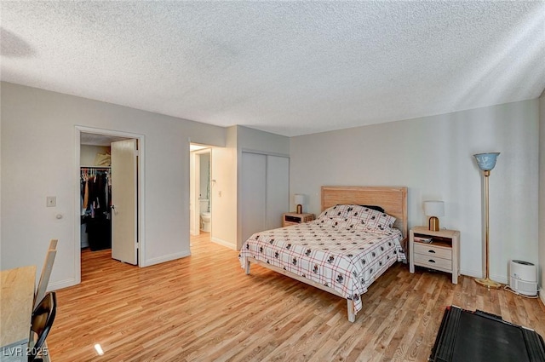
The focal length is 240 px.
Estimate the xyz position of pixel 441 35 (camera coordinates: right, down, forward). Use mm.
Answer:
(1190, -1025, 1687)

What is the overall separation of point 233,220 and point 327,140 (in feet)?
8.14

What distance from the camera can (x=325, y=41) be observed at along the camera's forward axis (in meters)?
1.78

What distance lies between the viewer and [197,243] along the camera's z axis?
16.6 feet

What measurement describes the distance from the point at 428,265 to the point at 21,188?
516cm

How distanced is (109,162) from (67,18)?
413 cm

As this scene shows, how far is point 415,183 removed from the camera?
388cm

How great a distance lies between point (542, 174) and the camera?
9.08 ft

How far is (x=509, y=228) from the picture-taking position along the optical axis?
311cm

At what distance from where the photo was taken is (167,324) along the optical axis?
225 centimetres

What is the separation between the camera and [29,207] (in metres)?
2.73

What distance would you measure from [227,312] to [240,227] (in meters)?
2.17

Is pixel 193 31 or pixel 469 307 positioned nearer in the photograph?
pixel 193 31

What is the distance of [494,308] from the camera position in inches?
99.4

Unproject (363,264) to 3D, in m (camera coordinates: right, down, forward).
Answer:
(0.97, 0.89, 2.56)

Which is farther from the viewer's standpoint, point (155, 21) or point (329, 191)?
point (329, 191)

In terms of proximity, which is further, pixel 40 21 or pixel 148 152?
pixel 148 152

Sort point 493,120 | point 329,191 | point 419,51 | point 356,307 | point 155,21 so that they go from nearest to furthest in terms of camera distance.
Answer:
point 155,21 < point 419,51 < point 356,307 < point 493,120 < point 329,191

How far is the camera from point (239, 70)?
2256 mm

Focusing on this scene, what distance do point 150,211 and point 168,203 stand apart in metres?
0.30

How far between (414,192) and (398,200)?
0.88 feet

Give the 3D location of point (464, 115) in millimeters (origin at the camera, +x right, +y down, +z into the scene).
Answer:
(2762, -943, 3445)

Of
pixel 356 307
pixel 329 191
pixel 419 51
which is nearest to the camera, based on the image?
pixel 419 51
